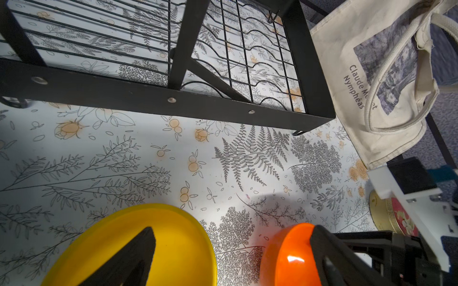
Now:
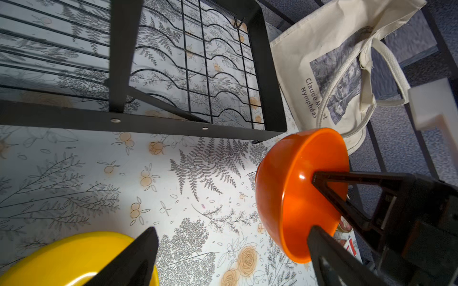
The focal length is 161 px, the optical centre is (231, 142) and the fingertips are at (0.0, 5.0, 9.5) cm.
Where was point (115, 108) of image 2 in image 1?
[173, 86]
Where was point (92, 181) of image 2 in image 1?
[147, 163]
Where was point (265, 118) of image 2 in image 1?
[307, 107]
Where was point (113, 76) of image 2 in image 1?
[179, 46]
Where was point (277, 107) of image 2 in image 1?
[321, 91]
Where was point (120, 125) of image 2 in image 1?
[175, 105]
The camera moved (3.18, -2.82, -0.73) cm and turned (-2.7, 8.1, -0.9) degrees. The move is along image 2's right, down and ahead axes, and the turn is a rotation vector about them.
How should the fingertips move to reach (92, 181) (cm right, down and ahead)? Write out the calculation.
Same point in image 1: (147, 163)
Lens distortion: small
Without the rotation = (147, 163) rotated by (2.7, -8.1, 0.9) degrees = (116, 155)
Disparity in y = 155 − 181 = -26 px
Pixels from centre = 155 − 142 = 13 px
Depth = (focal length × move down − pixels from centre × move ahead) / disparity = (161 × (-2.82) − 13 × (-0.73)) / (-26) = (-454.02 − (-9.49)) / (-26) = -444.53 / (-26) = 17.1 cm
Right of the camera = (x − centre x) × depth / focal length = (92 − 231) × 17.1 / 161 = -14.8 cm
Down from the camera = (y − centre y) × depth / focal length = (181 − 142) × 17.1 / 161 = 4.1 cm
From the fingertips = (right, down, depth) − fingertips = (-14.8, 4.1, 17.1) − (0.0, 5.0, 9.5) = (-14.8, -0.9, 7.6) cm
Between the fingers? no
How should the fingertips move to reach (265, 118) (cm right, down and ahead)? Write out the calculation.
Same point in image 1: (307, 107)
Lens distortion: small
Without the rotation = (307, 107) rotated by (2.7, -8.1, 0.9) degrees = (282, 102)
Disparity in x = 282 − 265 = 17 px
Pixels from centre = 282 − 231 = 51 px
Depth = (focal length × move right − pixels from centre × move ahead) / disparity = (161 × 3.18 − 51 × (-0.73)) / 17 = (511.98 − (-37.23)) / 17 = 549.21 / 17 = 32.3 cm
Right of the camera ≈ 6.9 cm
Down from the camera ≈ -4.5 cm
From the fingertips = (right, down, depth) − fingertips = (6.9, -4.5, 32.3) − (0.0, 5.0, 9.5) = (6.9, -9.5, 22.8) cm
Between the fingers? no
